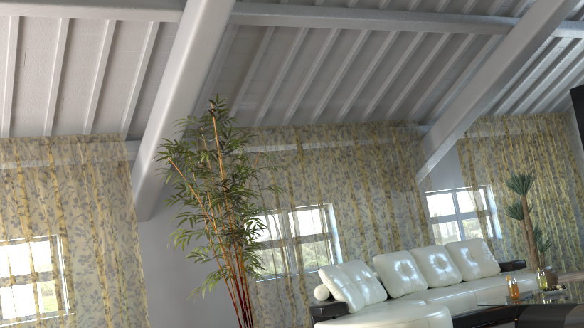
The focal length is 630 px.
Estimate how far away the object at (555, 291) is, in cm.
482.5
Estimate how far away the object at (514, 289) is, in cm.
486.9
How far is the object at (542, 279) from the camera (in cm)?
520.9
